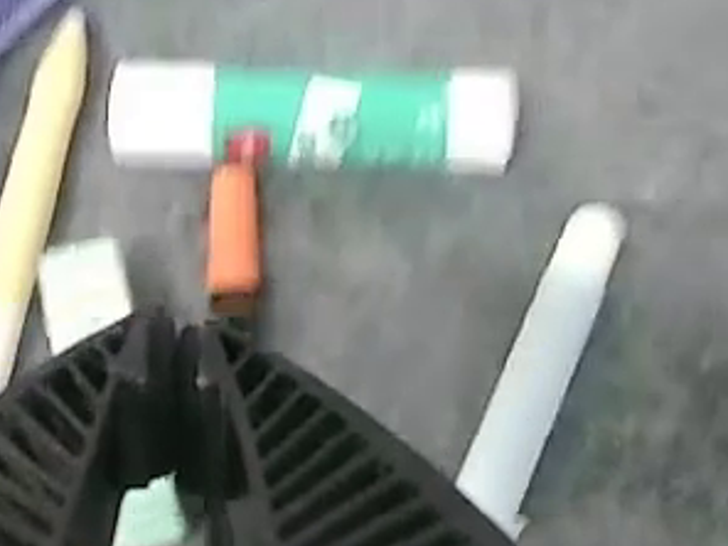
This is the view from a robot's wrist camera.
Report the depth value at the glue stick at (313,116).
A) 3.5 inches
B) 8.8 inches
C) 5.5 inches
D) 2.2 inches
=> B
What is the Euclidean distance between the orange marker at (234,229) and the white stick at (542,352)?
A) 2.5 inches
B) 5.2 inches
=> A
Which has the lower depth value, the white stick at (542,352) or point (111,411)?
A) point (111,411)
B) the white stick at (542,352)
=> A
